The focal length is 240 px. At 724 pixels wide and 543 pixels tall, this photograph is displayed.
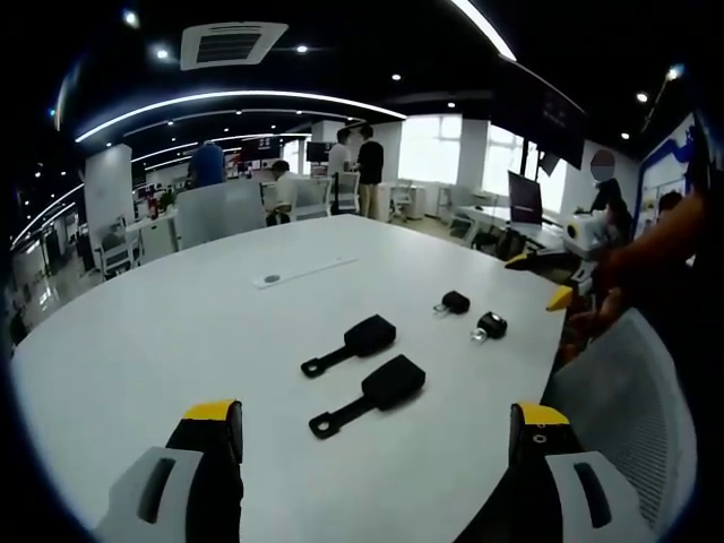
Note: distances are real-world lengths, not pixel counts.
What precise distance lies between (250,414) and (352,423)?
127 millimetres

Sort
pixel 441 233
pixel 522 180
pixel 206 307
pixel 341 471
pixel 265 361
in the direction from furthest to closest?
pixel 441 233 → pixel 522 180 → pixel 206 307 → pixel 265 361 → pixel 341 471

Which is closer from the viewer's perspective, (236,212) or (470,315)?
(470,315)

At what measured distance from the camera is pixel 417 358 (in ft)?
1.151

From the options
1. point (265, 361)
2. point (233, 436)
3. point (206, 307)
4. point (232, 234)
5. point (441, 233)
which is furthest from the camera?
point (441, 233)

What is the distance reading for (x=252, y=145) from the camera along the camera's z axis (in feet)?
8.961

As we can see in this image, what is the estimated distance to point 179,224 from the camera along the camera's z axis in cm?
79.0

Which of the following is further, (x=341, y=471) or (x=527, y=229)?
(x=527, y=229)

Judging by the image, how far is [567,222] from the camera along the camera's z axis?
282 mm

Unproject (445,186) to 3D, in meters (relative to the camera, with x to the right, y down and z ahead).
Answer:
(1.522, -2.197, 4.569)

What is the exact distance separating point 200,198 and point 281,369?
100.6 cm

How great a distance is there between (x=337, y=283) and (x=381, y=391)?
32.6cm

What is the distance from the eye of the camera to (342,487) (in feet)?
0.579

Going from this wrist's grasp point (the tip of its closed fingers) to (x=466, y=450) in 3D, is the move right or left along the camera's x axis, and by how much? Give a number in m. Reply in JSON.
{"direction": "right", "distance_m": 0.103}

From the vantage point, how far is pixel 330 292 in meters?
0.511

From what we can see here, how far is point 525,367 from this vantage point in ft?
1.072

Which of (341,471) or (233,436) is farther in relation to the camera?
(341,471)

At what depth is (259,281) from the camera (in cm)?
53.8

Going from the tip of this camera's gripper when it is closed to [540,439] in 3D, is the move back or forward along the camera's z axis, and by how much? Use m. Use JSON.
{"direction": "back", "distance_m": 0.055}

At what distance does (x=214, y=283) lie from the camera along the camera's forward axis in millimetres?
513

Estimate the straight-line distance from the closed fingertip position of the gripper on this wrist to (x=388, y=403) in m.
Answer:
0.166

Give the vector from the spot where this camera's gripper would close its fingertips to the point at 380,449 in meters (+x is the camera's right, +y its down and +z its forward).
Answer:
(0.005, 0.115, 0.104)

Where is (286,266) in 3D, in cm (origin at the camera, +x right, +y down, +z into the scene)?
(-23.5, -6.4, 62.1)

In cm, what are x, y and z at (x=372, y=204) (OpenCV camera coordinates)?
(-0.6, -142.1, 379.0)

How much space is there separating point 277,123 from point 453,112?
4.583m

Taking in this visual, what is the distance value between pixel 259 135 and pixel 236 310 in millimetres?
6984

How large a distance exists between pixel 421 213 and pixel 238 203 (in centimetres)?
443.8
